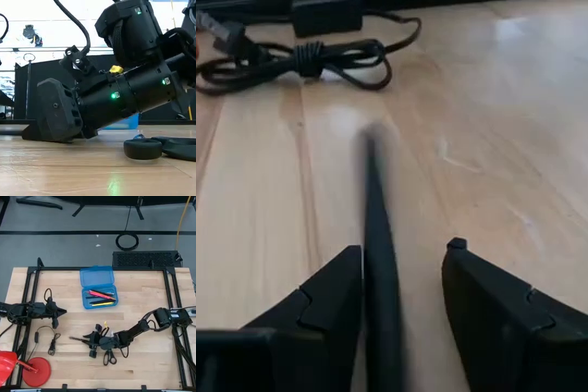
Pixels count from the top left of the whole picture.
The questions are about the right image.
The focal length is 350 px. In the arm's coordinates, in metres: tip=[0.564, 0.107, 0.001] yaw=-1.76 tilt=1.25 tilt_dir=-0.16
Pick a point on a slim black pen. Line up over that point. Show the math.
Slim black pen: pixel (374, 227)
Spot straight below the gripper: (400, 265)
Gap right in the picture ≈ -0.008 m
Gap up in the picture ≈ 0.016 m
Picture right, in the arm's axes = (cos(yaw), sin(yaw)) = (cos(-1.76), sin(-1.76)) = (-0.188, -0.982)
Picture up, in the arm's axes = (-sin(yaw), cos(yaw)) = (0.982, -0.188)
Move = gap right × picture right + gap up × picture up = -0.008 × (-0.188, -0.982) + 0.016 × (0.982, -0.188) = (0.017, 0.005) m
New position = tip + move = (0.564, 0.107) + (0.017, 0.005) = (0.581, 0.112) m
Distance to move = √(0.017² + 0.005²) = 0.018 m
Lined up already (within 0.02 m)? 0.018 < 0.02, so yes
